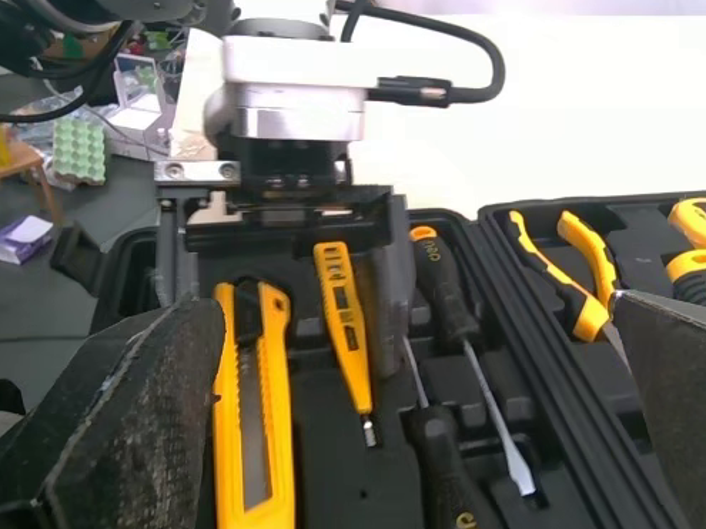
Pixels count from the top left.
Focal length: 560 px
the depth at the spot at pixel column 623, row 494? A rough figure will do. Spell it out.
eight inches
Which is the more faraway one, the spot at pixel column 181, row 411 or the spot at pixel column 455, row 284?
the spot at pixel column 455, row 284
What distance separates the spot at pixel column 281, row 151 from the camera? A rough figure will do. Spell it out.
nine inches
